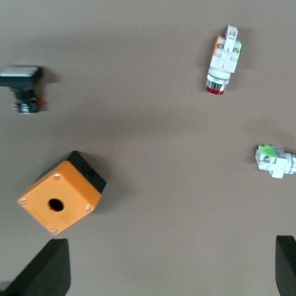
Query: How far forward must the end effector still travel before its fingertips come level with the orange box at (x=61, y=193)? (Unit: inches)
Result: Approx. 11.2 inches.
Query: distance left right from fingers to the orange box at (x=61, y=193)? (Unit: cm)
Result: Left 16.6 centimeters.
